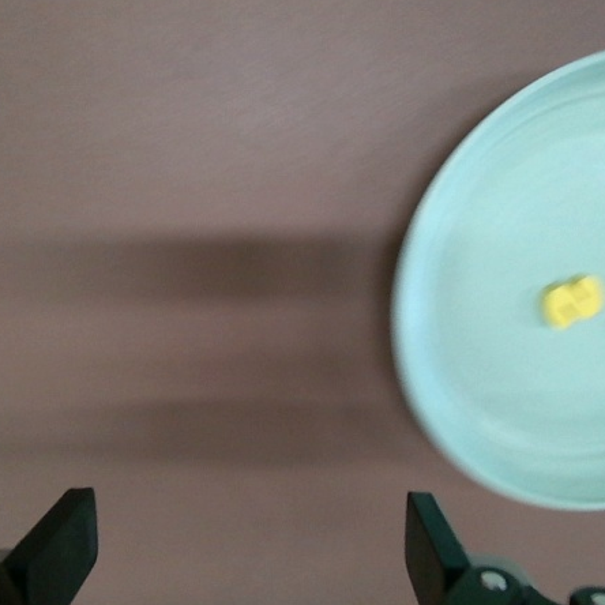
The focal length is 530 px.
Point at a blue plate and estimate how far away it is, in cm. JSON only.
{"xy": [592, 175], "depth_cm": 22.7}
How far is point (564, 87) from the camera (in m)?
0.208
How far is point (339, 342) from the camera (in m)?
0.246
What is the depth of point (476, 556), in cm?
27.4
